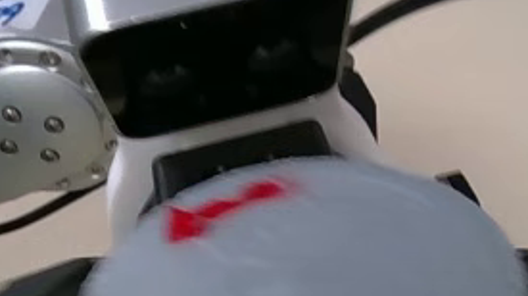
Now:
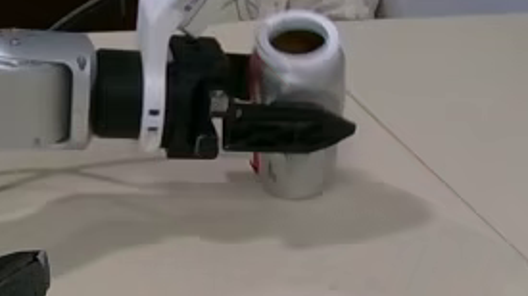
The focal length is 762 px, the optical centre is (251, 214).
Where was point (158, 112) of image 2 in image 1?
moved
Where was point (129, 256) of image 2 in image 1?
hidden
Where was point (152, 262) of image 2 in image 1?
hidden
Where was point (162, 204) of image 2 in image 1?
hidden
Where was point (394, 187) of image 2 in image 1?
out of view
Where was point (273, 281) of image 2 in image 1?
out of view
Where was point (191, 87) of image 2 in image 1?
moved
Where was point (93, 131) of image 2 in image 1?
moved
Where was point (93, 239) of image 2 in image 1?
hidden
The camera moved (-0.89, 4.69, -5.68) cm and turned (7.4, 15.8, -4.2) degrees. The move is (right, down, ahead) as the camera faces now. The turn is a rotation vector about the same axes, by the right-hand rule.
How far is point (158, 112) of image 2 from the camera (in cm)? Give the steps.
In image 1: it moved, so can't triangulate
Estimated depth ≈ 39.0 cm
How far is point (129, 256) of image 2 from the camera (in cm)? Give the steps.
In image 1: hidden, so can't triangulate
Estimated depth ≈ 40.6 cm
